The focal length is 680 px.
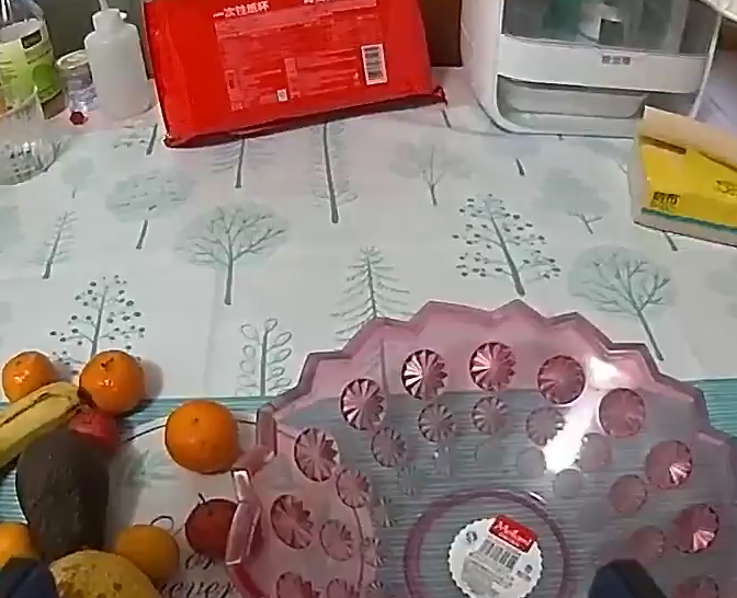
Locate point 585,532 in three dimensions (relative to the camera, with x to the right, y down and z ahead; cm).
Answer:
(12.8, 13.3, 36.0)

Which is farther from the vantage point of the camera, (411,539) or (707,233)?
(707,233)

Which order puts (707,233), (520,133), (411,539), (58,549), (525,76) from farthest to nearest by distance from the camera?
1. (520,133)
2. (525,76)
3. (707,233)
4. (411,539)
5. (58,549)

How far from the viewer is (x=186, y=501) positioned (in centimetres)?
38.0

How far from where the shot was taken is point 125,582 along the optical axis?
292 millimetres

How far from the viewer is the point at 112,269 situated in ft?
1.740

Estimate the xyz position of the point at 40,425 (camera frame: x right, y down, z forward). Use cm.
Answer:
(-20.9, 7.8, 38.5)

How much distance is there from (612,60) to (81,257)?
1.738 ft

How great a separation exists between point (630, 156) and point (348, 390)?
0.418m

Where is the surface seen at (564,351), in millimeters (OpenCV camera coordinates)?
(118, 30, 391)

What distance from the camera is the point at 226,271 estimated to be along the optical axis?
52.9 cm

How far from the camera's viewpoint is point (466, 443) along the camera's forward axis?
0.395 metres

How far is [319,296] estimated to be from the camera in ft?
1.667

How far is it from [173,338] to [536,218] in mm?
326

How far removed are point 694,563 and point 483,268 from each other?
28.9 cm

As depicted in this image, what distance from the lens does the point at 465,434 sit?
396 mm

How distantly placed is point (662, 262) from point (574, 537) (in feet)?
0.934

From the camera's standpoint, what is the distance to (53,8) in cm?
68.2

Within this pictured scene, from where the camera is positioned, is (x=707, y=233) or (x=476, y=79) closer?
(x=707, y=233)

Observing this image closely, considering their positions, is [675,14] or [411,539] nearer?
[411,539]

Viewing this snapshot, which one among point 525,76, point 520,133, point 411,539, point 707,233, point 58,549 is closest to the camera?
point 58,549

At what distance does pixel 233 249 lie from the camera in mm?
548

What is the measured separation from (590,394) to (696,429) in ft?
0.229
